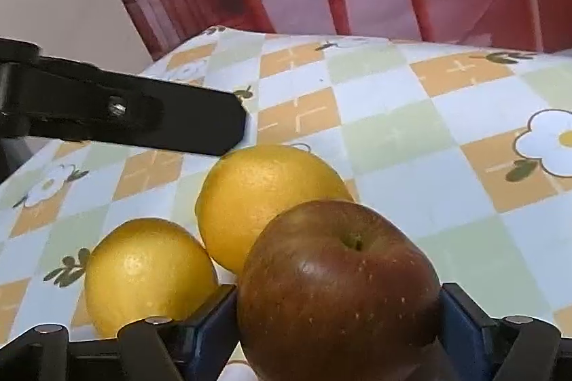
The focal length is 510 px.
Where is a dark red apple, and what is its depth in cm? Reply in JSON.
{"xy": [337, 297], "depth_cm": 11.4}
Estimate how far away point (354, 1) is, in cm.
76.8
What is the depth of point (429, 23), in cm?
79.0
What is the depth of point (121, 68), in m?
1.101
